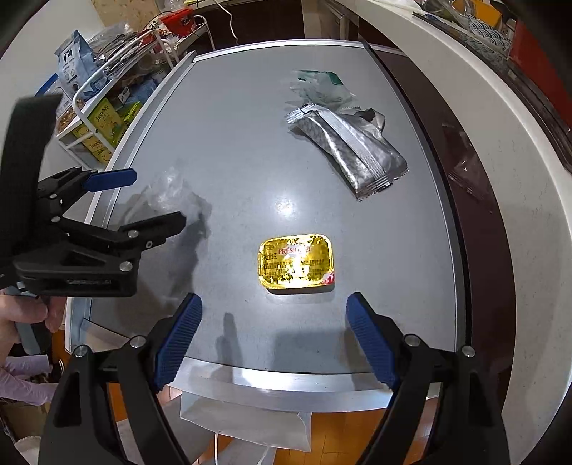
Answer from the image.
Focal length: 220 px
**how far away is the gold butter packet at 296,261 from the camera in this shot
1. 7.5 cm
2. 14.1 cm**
2. 14.1 cm

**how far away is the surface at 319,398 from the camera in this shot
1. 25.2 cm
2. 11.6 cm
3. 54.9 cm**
2. 11.6 cm

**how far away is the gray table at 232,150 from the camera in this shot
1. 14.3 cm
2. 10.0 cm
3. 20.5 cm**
3. 20.5 cm

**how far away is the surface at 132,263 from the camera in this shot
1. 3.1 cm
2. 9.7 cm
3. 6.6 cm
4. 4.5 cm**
2. 9.7 cm

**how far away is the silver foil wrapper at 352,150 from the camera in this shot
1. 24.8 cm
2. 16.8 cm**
2. 16.8 cm

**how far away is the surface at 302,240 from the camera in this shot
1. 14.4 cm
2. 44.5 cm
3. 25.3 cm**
1. 14.4 cm

